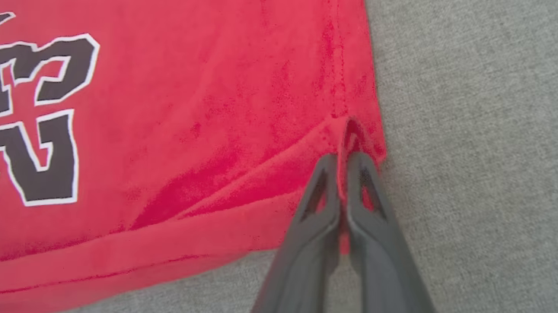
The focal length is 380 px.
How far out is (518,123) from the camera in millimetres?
115

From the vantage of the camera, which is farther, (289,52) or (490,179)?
(289,52)

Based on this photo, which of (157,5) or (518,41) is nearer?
(518,41)

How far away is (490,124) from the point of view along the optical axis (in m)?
0.119

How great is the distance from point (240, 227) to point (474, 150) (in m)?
0.093

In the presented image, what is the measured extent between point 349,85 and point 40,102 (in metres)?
0.170

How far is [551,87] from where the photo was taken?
0.369 ft

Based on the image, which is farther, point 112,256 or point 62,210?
point 62,210

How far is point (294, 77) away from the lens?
6.29 inches

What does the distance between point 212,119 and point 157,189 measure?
3.9cm

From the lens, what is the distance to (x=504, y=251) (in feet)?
0.361

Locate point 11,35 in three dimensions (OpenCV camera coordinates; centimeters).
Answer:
(-15.9, -7.4, 25.5)

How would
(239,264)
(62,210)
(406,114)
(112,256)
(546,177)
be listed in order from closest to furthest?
(546,177) → (406,114) → (239,264) → (112,256) → (62,210)

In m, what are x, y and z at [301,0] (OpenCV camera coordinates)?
(0.010, -0.071, 0.168)

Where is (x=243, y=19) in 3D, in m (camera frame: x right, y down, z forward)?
(-0.015, -0.064, 0.178)

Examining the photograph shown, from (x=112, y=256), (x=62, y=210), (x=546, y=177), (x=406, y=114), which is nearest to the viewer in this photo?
(x=546, y=177)

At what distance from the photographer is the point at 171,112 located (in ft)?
0.607

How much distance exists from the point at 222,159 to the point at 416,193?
0.274 ft

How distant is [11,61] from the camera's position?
24.5cm

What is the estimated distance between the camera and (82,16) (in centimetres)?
23.1

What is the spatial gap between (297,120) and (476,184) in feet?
0.244

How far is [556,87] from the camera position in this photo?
11.2 cm

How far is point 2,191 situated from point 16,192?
0.035 feet
